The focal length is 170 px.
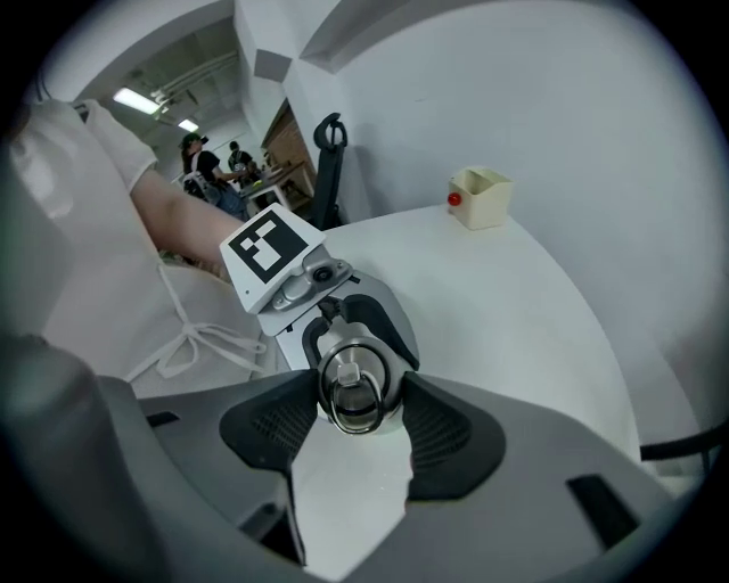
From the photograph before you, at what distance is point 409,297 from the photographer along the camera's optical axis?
28.2 centimetres

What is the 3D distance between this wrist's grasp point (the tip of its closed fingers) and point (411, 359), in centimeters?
6.2

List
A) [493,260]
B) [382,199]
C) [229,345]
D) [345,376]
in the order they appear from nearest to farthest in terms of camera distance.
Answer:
[345,376] < [229,345] < [493,260] < [382,199]

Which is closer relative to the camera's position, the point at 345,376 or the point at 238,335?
the point at 345,376

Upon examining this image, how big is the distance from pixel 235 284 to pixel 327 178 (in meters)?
0.754

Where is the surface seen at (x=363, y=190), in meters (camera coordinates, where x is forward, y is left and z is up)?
(1.153, 0.009, 0.711)

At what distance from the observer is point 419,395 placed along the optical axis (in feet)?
0.244

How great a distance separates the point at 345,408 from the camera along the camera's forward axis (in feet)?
0.270

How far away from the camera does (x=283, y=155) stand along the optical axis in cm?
243.1

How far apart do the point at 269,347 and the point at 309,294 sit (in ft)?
0.677

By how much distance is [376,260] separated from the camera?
36.0 cm

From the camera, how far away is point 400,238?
0.386 meters

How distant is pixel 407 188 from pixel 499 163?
1.628 feet

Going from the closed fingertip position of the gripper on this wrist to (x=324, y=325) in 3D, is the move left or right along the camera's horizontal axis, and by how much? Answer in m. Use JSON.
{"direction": "left", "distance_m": 0.034}

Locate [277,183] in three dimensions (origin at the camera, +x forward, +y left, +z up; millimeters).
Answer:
(1643, 988, 1179)

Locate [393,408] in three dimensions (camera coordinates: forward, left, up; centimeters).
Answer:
(8.6, -1.6, -6.9)

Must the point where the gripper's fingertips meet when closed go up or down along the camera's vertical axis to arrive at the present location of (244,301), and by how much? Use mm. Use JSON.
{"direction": "up", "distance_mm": 43}

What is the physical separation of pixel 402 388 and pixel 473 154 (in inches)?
27.96

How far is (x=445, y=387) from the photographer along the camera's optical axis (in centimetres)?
6.8

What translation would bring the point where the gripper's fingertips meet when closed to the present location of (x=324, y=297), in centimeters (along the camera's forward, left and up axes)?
(5.6, 3.3, 4.4)

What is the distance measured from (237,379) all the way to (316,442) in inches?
5.92

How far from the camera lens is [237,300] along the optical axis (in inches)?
10.17

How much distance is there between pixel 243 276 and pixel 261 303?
0.093 feet

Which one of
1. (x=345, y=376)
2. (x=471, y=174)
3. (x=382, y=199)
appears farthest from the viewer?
(x=382, y=199)

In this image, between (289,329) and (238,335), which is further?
(238,335)

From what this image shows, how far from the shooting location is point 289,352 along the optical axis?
0.142 metres

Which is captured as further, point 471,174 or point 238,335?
point 471,174
